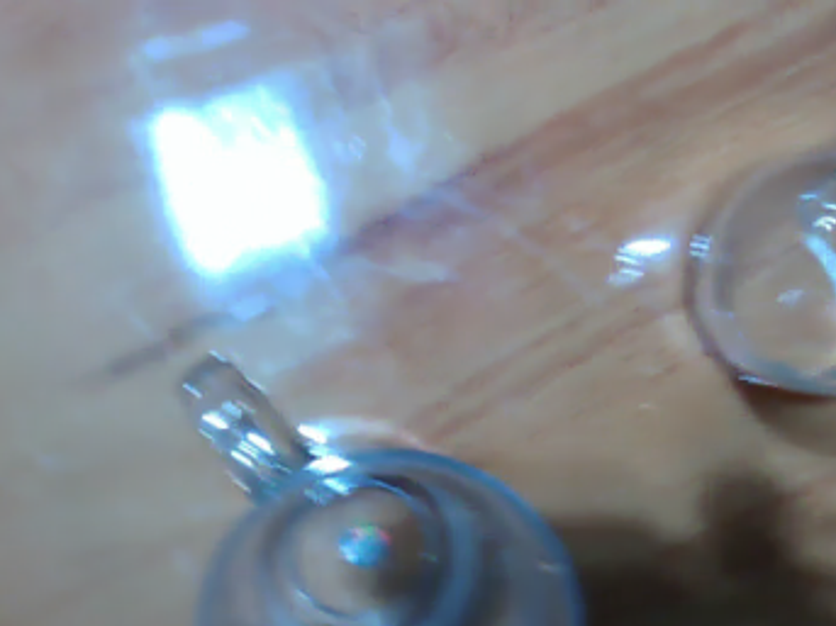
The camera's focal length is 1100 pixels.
How far does the camera sit from the looped handle?
Answer: The camera is 15.3 inches from the looped handle.
Let's figure out how wide the looped handle is.
Answer: My estimate is 1.0 inches.
How long do you think the looped handle is?
Answer: Around 2.0 inches long.
